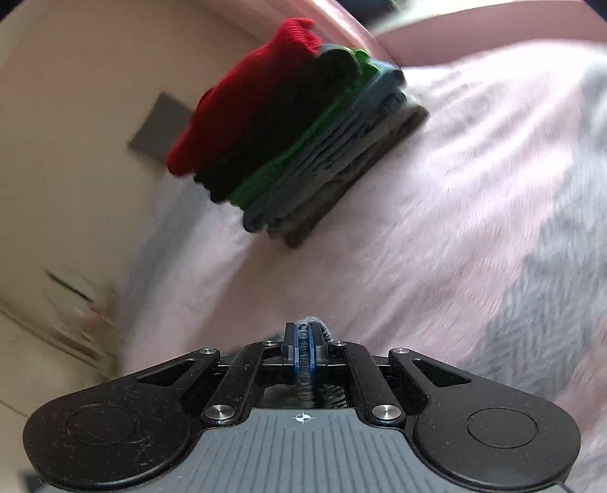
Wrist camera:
What's the straight distance from the spot at pixel (162, 40) over to the spot at pixel (406, 152)? Measure in centimeters.

186.8 cm

How far is the spot at pixel (353, 283) from where the picture was taken? Measure in centimeters.

27.3 cm

How far does the camera sit from the spot at pixel (269, 142)? Measure in centimeters.

34.6 cm

Depth comparison between the spot at pixel (371, 405) and the spot at pixel (406, 152): which is farther?

The spot at pixel (406, 152)

Out of the spot at pixel (286, 233) and the spot at pixel (162, 40), which is closer in?

The spot at pixel (286, 233)

Give me the depth of the spot at pixel (362, 381). Measure in centimeters.

7.2 cm

How far from the spot at pixel (269, 142) is the spot at pixel (362, 381)? Measure in centimeters.

33.9 cm

